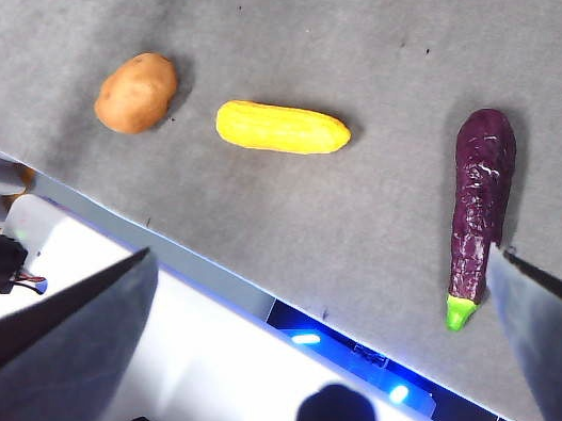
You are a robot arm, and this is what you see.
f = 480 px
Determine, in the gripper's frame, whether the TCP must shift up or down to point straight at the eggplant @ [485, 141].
down

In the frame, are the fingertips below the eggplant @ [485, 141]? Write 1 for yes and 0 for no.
1

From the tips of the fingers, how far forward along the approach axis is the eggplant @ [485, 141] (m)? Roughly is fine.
roughly 0.22 m

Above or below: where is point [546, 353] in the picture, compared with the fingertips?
below

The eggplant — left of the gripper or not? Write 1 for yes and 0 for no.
0

